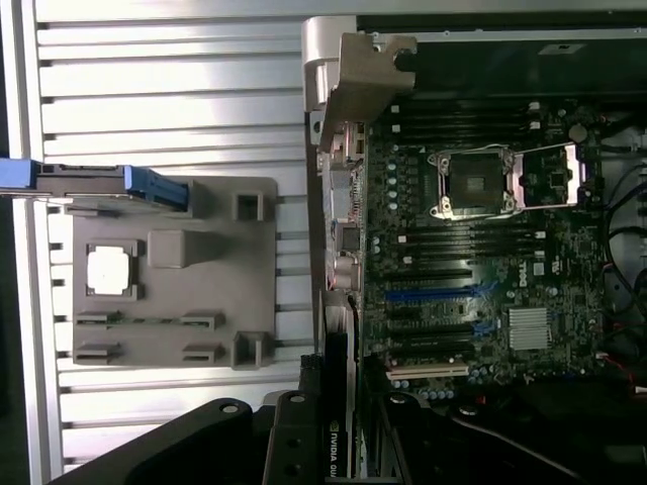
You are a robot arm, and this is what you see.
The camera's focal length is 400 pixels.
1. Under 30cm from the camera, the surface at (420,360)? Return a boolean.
False
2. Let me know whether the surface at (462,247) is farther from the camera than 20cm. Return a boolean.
True
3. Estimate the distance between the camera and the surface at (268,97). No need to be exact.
44cm
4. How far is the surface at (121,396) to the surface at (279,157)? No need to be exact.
32cm
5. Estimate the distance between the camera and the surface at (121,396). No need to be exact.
44cm
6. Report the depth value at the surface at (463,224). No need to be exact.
43cm
